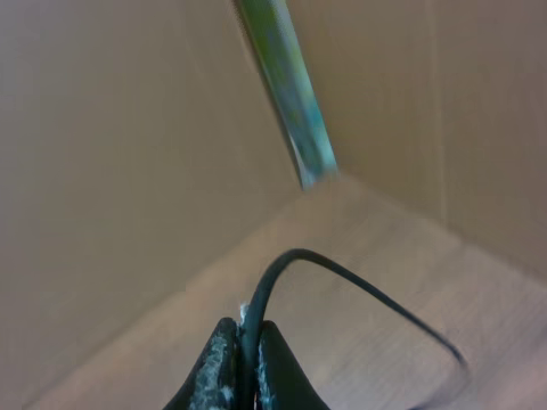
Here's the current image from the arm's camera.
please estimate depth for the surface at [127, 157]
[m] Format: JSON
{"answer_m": 0.450}
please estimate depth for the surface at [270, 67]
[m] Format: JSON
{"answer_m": 0.509}
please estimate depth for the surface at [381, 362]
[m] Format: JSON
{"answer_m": 0.399}
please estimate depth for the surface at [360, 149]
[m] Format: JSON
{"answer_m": 0.536}
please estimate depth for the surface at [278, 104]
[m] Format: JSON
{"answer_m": 0.544}
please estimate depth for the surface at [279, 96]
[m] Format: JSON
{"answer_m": 0.539}
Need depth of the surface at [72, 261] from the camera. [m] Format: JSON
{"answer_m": 0.468}
